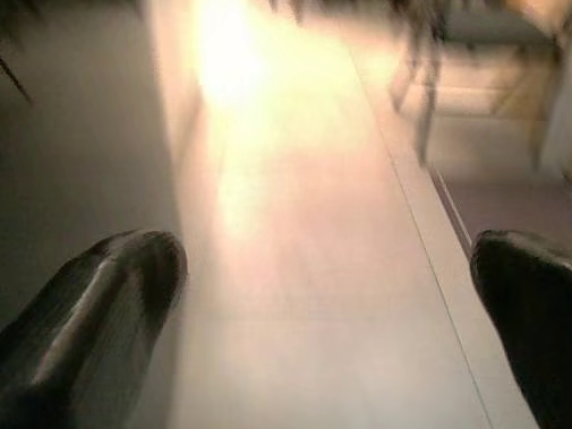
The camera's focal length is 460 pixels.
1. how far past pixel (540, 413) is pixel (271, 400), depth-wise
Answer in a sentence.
Pixel (271, 400) sits deeper in the scene than pixel (540, 413), by 79.6 centimetres.
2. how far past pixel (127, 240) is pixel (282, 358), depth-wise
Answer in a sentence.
Pixel (282, 358) sits deeper in the scene than pixel (127, 240), by 83.6 centimetres.
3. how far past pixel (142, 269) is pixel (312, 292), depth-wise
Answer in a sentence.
Pixel (312, 292) sits deeper in the scene than pixel (142, 269), by 94.8 centimetres.
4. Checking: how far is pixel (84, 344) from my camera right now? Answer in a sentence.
Pixel (84, 344) sits 6.7 centimetres from the camera.
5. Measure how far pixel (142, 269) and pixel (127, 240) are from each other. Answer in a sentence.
The straight-line distance between pixel (142, 269) and pixel (127, 240) is 0.7 centimetres.
